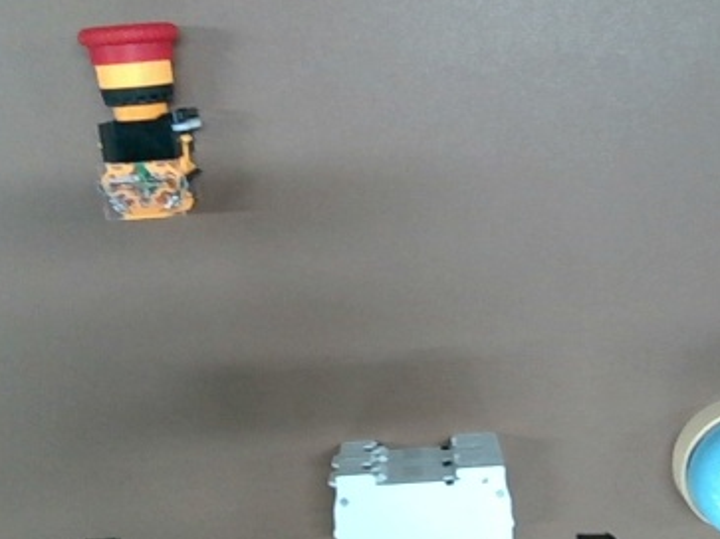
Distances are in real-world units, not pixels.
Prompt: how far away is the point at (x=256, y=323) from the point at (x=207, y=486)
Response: Somewhere around 8.6 centimeters.

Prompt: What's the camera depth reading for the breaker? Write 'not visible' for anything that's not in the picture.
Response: About 33.1 centimeters.

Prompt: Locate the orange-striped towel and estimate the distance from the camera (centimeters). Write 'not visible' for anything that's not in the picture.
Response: not visible

